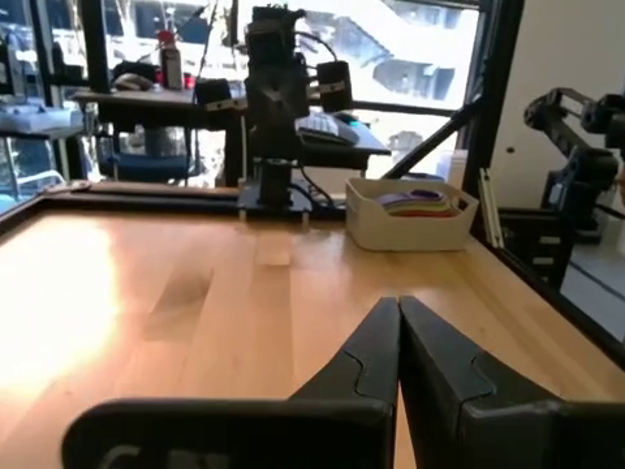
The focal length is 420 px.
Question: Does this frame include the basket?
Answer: yes

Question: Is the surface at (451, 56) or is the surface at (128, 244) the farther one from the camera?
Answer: the surface at (451, 56)

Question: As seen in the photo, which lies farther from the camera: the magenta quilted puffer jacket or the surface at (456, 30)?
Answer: The camera can't see the magenta quilted puffer jacket from here.

